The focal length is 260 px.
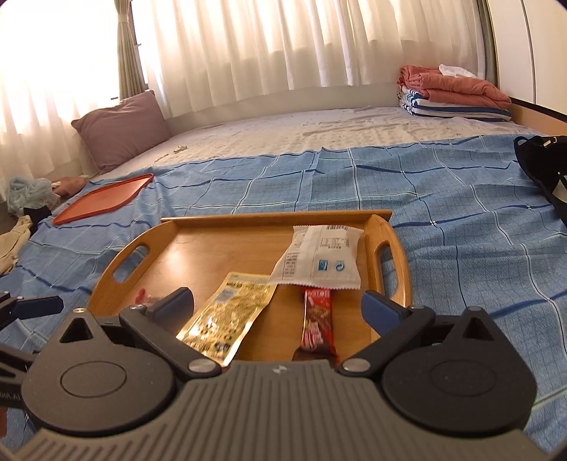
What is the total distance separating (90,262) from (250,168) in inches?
17.41

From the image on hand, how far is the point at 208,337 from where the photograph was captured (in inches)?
8.35

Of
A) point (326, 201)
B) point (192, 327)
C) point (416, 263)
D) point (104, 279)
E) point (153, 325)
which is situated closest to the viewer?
point (153, 325)

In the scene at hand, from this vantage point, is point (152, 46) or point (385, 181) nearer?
point (385, 181)

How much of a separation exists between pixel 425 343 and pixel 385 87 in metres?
1.609

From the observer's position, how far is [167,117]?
163.7cm

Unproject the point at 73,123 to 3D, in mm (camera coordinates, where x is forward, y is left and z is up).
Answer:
(1055, 1153, 575)

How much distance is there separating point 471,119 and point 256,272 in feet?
3.876

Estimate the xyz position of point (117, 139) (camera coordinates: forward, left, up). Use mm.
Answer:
(1255, 933, 500)

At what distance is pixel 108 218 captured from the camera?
57.0cm

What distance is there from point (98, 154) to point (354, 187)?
138.7cm

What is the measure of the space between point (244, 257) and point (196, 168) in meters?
0.526

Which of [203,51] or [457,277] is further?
[203,51]

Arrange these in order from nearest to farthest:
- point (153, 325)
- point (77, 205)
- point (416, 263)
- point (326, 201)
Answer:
point (153, 325) → point (416, 263) → point (326, 201) → point (77, 205)

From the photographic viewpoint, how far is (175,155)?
41.80 inches

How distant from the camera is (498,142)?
0.541 metres

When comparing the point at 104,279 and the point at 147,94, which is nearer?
the point at 104,279

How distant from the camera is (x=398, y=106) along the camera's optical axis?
1366 mm

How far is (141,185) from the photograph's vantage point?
2.456ft

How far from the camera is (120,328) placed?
0.244ft

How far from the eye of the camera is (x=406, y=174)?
495 millimetres

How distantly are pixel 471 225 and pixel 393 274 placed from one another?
0.528ft

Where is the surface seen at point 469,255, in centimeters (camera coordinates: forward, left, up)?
(24.3, -21.4, -3.3)
